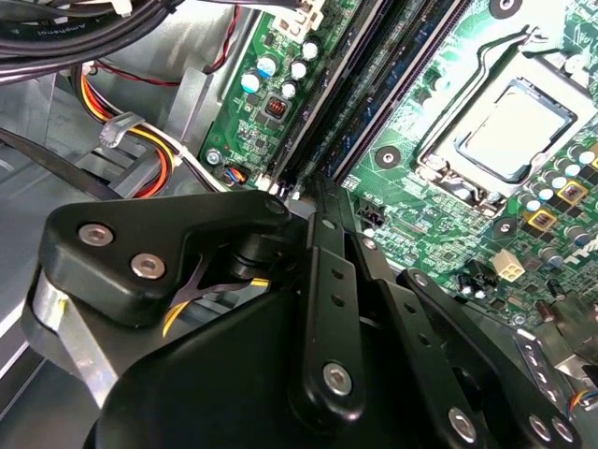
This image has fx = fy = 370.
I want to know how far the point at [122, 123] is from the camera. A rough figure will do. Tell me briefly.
In camera coordinates, the point at [122, 123] has a depth of 15 centimetres.

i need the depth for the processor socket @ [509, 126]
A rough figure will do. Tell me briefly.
The processor socket @ [509, 126] has a depth from the camera of 16 centimetres.

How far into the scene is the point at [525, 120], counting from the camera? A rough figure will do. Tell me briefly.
The point at [525, 120] is at a depth of 16 centimetres.

